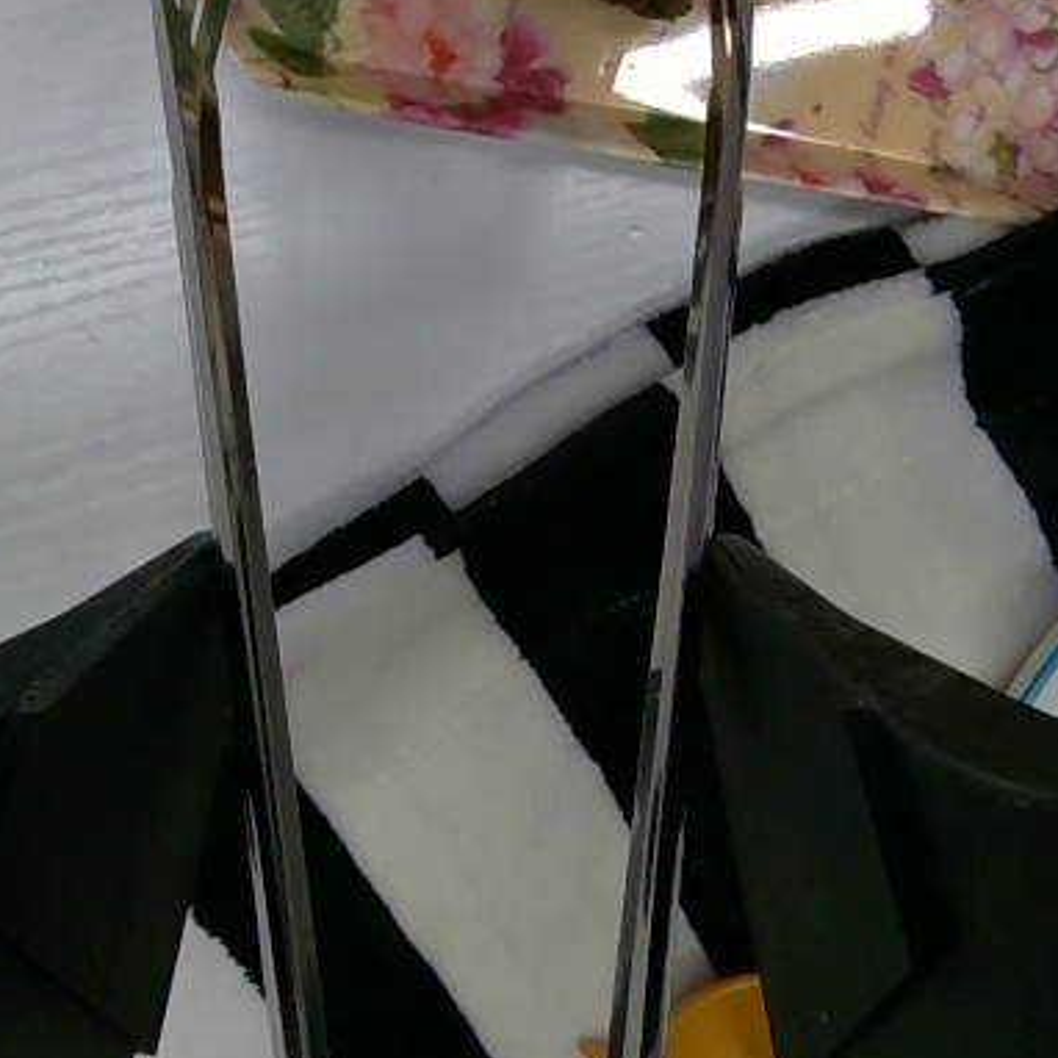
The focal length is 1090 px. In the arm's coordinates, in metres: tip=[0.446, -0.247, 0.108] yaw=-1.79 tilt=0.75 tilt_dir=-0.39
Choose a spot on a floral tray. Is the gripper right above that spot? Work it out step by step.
Floral tray: at (948, 51)
Going straight down, the gripper lands at: (423, 441)
Offset right in the image ≈ 0.113 m
Offset up in the image ≈ 0.082 m
Image right, in the arm's axes = (cos(yaw), sin(yaw)) = (cos(-1.79), sin(-1.79)) = (-0.217, -0.976)
Image up, in the arm's axes = (-sin(yaw), cos(yaw)) = (0.976, -0.217)
Move = offset right * image right + offset up * image up = 0.113 * (-0.217, -0.976) + 0.082 * (0.976, -0.217) = (0.056, -0.128) m
New position = tip + move = (0.446, -0.247) + (0.056, -0.128) = (0.502, -0.375) m
Length of the move = sqrt(0.056^2 + (-0.128)^2) = 0.140 m
Lined up (within 0.02 m)? 0.140 >= 0.02, so no
